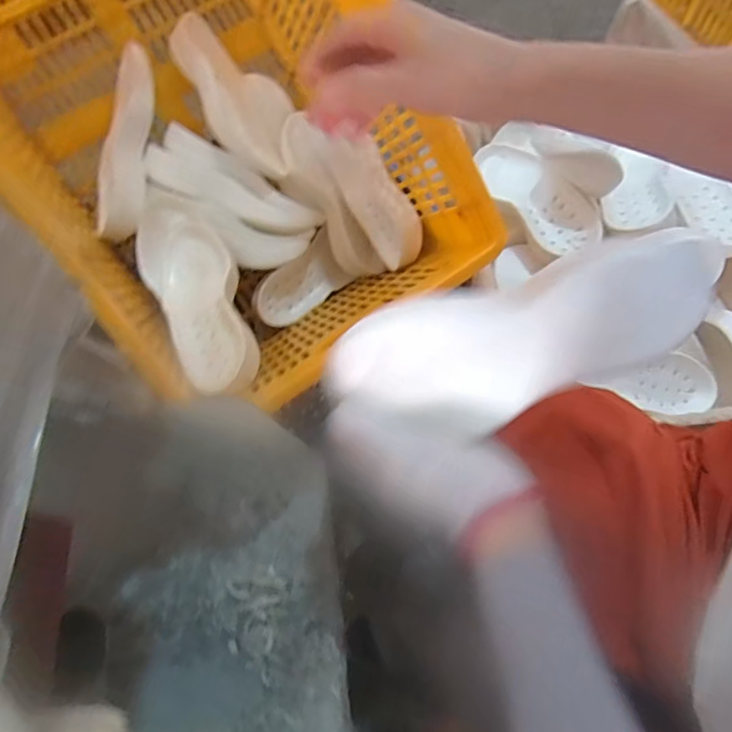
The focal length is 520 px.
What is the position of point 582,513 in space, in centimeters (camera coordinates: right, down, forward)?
(17.9, 12.2, 42.5)

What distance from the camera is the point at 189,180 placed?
81.4 cm

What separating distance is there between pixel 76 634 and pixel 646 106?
742 mm

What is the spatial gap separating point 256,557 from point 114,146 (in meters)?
0.658

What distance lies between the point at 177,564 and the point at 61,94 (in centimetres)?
78.3

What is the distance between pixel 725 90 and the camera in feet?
1.036

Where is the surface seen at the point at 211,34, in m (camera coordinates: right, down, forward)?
(-0.254, -0.545, 0.853)

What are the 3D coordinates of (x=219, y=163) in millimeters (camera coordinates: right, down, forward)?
(-231, -318, 814)

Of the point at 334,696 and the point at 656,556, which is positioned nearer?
the point at 656,556

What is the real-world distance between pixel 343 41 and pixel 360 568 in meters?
0.903

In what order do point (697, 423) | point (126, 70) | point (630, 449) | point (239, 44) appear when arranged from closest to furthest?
point (630, 449) → point (697, 423) → point (126, 70) → point (239, 44)

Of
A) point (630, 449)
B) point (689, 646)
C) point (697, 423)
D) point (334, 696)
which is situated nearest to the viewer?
point (689, 646)

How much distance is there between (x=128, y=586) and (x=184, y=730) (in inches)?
7.37

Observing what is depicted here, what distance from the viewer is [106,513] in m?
0.618

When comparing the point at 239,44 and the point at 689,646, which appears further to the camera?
the point at 239,44

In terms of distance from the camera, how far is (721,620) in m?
0.371

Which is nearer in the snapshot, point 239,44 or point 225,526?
point 225,526

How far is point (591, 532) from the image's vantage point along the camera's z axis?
42.0cm

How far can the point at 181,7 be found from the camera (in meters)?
0.888

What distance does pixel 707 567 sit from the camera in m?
0.393

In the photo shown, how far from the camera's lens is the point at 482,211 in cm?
67.5

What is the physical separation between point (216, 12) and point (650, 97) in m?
0.872

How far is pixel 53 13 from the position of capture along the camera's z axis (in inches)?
32.41
